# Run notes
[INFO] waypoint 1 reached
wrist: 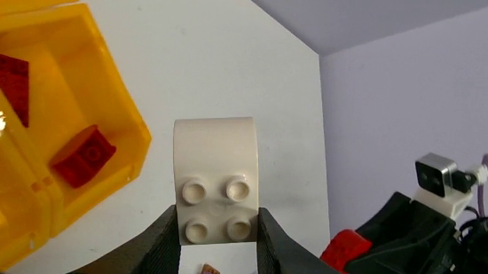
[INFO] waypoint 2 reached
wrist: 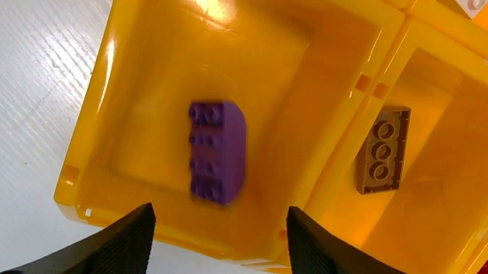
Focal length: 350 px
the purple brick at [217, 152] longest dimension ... 7 cm.
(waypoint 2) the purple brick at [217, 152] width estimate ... 4 cm.
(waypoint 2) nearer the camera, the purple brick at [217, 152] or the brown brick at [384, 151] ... The purple brick.
